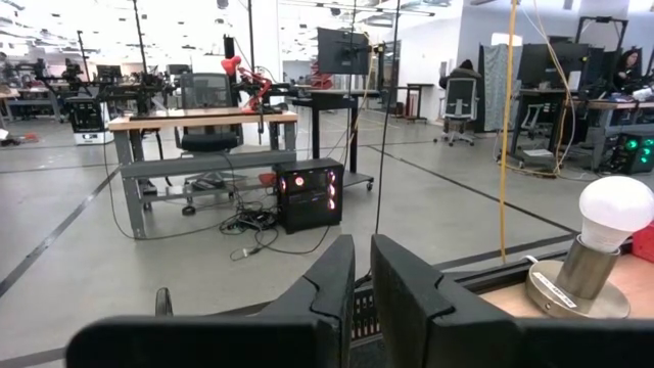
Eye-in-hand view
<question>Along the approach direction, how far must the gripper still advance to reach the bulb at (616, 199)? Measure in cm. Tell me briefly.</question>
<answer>19.5 cm ahead.</answer>
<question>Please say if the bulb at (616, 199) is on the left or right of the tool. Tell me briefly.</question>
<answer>Going by the photo, right.</answer>
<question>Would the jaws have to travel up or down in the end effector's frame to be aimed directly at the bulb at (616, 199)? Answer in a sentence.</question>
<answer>Shift down.</answer>
